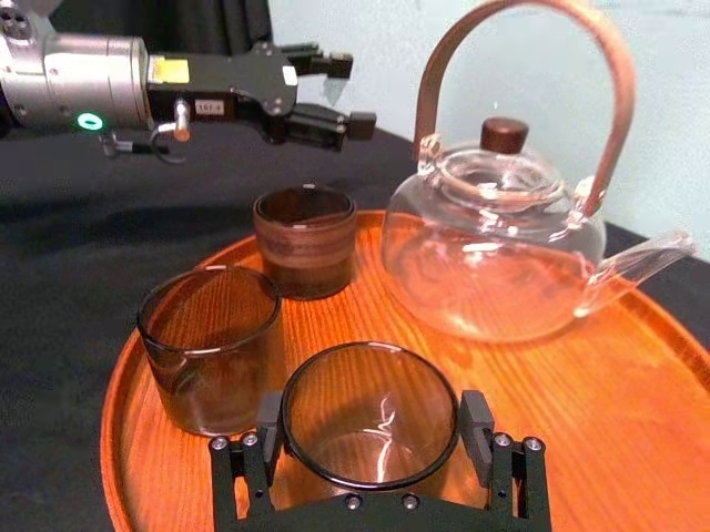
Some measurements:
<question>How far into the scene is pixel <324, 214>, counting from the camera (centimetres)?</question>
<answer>About 32cm</answer>
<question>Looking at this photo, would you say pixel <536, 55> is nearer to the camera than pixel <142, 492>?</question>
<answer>No</answer>
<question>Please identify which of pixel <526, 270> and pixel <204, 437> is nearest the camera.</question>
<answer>Pixel <204, 437></answer>
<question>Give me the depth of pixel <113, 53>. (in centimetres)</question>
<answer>About 27cm</answer>
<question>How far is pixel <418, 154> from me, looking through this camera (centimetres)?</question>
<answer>About 30cm</answer>
